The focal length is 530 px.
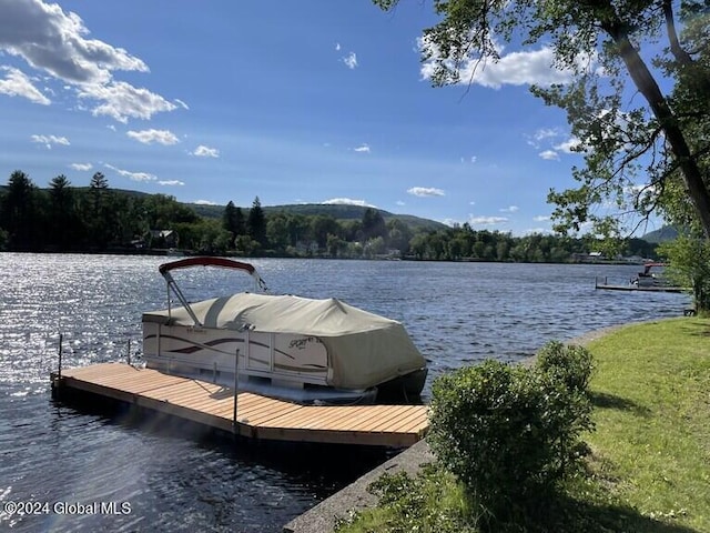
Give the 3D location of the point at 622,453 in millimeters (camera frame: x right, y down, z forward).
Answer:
(3685, 2571, 7328)

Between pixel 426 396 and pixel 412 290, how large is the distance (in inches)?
1801

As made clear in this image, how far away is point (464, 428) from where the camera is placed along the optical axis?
514 cm

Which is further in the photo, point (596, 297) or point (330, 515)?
point (596, 297)

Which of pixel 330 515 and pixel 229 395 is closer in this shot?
pixel 330 515

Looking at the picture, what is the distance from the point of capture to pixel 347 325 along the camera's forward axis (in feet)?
45.0

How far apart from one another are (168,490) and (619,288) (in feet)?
236

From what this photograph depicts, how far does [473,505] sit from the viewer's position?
5.25 meters

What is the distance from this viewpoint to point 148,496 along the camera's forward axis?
9.12m

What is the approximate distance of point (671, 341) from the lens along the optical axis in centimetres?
1914

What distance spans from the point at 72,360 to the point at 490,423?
20.4 metres

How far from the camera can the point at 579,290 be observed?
70.6 m

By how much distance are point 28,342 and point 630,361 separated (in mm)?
24415

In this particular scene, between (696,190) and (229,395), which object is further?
(229,395)

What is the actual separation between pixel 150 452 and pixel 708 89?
39.7 feet

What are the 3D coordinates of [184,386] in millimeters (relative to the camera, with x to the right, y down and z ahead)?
(-4510, 3188, 14109)

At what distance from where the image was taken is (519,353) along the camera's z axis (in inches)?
945

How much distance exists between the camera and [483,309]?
43031mm

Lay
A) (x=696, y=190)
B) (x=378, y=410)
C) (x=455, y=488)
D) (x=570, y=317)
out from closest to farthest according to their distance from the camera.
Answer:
(x=455, y=488) → (x=696, y=190) → (x=378, y=410) → (x=570, y=317)

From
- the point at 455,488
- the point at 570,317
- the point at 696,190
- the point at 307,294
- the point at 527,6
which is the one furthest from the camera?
the point at 307,294

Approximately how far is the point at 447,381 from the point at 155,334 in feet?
41.9

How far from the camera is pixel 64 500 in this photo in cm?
904

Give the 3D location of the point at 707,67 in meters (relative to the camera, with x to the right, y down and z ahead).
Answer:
(5.52, -3.12, 8.35)
